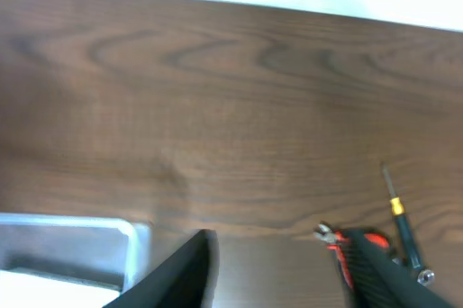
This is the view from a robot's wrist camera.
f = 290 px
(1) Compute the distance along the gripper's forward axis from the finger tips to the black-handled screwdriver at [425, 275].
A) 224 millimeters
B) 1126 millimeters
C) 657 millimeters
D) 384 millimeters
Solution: A
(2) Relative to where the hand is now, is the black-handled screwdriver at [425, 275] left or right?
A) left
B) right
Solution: B
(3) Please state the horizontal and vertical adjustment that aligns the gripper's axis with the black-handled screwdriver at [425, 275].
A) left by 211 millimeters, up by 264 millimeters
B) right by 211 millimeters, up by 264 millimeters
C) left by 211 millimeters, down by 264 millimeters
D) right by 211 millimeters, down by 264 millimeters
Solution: D
